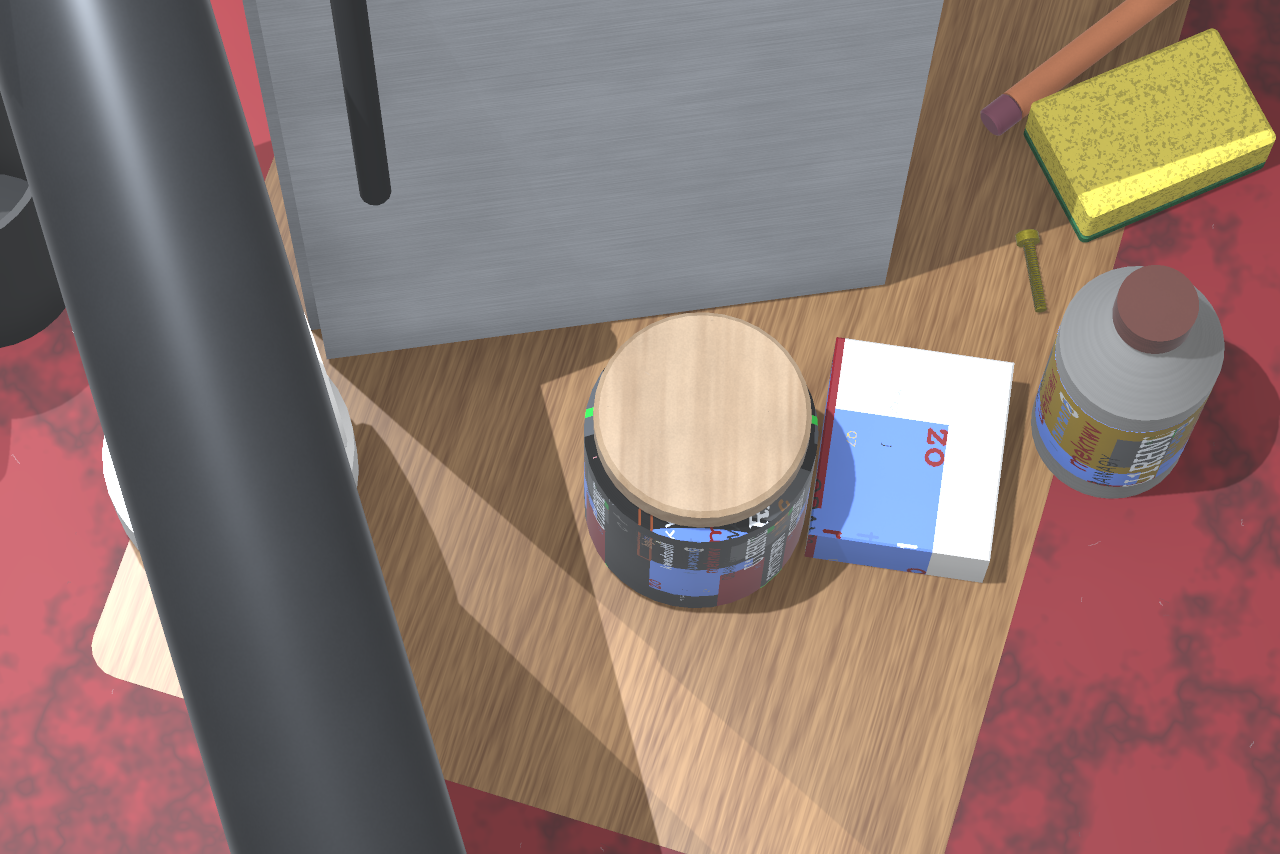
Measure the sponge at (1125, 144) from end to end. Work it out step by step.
Real size ≈ 8.9 cm
Edge pixels: (1046, 178), (1250, 91)
Size in the image = sqrt((1250 - 1046)^2 + (178 - 91)^2) = 222 px
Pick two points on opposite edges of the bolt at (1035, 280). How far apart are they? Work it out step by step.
Real size ≈ 3.4 cm
Edge pixels: (1025, 230), (1042, 311)
Size in the image = sqrt((1042 - 1025)^2 + (311 - 230)^2) = 83 px
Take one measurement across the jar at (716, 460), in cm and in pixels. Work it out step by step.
Real size ≈ 8.5 cm
Edge pixels: (584, 460), (814, 460)
Size in the image = 814 - 584 = 230 px
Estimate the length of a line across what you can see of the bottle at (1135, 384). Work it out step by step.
Real size ≈ 6.1 cm
Edge pixels: (1052, 347), (1200, 413)
Size in the image = sqrt((1200 - 1052)^2 + (413 - 347)^2) = 162 px
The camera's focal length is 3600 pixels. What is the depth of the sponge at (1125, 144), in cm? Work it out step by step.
Depth = focal length * real size / size in the image = 3600 * 8.9 / 222 = 144.3 cm
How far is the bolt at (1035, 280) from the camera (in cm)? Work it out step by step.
Depth = focal length * real size / size in the image = 3600 * 3.4 / 83 = 147.5 cm
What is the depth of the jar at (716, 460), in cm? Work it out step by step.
Depth = focal length * real size / size in the image = 3600 * 8.5 / 230 = 133.0 cm
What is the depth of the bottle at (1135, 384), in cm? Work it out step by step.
Depth = focal length * real size / size in the image = 3600 * 6.1 / 162 = 135.6 cm
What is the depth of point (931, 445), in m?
1.403
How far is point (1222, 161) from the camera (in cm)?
144.7
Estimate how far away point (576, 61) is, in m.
1.213
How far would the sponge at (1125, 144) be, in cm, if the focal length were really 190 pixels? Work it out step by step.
Depth = focal length * real size / size in the image = 190 * 8.9 / 222 = 7.6 cm
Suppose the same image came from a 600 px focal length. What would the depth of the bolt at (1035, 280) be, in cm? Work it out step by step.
Depth = focal length * real size / size in the image = 600 * 3.4 / 83 = 24.6 cm
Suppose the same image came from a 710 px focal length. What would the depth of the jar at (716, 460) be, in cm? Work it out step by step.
Depth = focal length * real size / size in the image = 710 * 8.5 / 230 = 26.2 cm
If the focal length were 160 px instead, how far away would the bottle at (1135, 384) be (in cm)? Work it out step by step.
Depth = focal length * real size / size in the image = 160 * 6.1 / 162 = 6.0 cm
